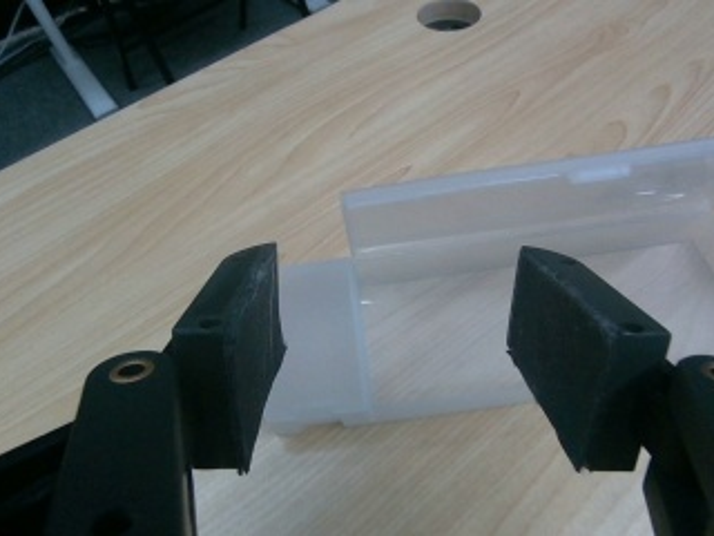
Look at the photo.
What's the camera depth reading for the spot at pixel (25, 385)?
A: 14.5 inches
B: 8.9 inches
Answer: B
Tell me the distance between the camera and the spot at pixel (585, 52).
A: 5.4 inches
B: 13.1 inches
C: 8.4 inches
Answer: B
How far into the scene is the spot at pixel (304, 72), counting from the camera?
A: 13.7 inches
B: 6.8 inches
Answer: A
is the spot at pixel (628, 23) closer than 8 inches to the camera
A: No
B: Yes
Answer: A
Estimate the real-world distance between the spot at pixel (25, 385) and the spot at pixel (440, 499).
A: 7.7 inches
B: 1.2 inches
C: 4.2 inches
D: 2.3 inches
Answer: A
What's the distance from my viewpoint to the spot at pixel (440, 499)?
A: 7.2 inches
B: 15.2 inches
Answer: A
